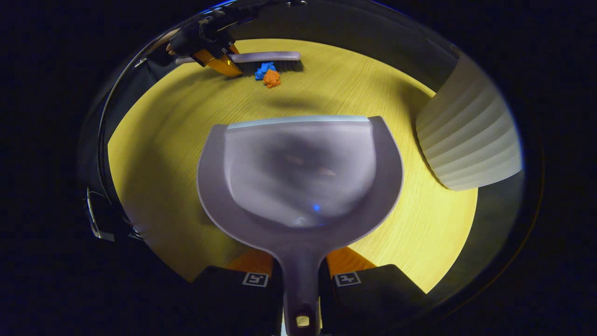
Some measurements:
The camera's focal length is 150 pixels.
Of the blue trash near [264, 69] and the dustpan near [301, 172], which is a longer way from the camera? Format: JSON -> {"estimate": "blue trash"}
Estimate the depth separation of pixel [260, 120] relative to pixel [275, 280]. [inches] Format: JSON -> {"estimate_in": 3.6}
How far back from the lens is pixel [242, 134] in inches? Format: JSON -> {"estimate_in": 6.2}
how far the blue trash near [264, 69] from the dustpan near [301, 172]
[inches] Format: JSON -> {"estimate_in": 8.9}
